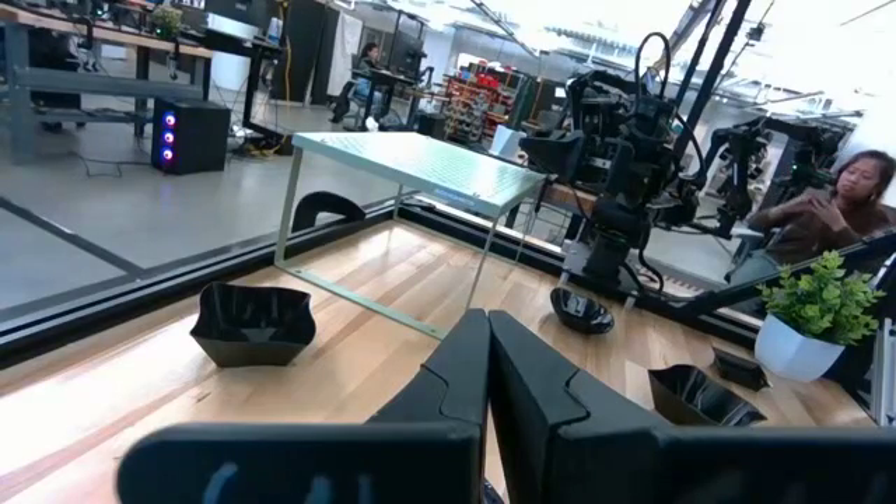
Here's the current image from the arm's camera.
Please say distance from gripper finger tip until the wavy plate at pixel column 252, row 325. It measures 344 mm.
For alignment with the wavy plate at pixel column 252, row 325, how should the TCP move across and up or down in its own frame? The gripper should go 185 mm to the left and 138 mm down.
